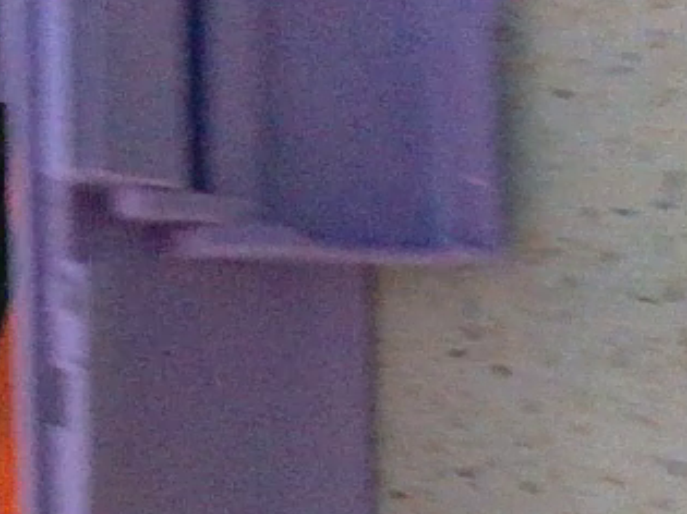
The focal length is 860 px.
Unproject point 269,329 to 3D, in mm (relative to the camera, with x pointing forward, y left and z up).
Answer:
(123, 11, -11)

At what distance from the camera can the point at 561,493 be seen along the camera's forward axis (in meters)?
0.131

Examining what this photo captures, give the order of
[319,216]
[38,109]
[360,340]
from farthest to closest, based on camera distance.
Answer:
[360,340] → [319,216] → [38,109]

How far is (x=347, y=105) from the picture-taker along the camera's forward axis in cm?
12.7

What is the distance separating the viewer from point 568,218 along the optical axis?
5.25 inches

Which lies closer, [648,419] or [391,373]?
[648,419]

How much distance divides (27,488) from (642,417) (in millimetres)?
85

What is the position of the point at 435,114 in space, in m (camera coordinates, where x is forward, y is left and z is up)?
(0.134, -0.014, 0.021)

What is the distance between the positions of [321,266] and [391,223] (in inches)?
0.54

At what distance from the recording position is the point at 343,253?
123mm

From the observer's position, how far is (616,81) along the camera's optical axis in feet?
0.428

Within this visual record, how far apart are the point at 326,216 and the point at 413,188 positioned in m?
0.017

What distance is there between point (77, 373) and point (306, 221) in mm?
41

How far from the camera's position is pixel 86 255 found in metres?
0.094

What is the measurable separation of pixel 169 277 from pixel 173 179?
0.041 ft

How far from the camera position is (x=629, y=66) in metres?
0.129

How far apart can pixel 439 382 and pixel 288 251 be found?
0.044 meters

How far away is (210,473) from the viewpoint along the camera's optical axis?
0.110 meters

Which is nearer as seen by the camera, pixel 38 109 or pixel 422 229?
pixel 38 109

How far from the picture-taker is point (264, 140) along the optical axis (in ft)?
0.382

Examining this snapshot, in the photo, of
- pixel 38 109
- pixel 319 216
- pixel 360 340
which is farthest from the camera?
pixel 360 340

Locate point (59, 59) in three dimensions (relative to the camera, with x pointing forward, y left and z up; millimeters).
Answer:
(92, 30, 21)
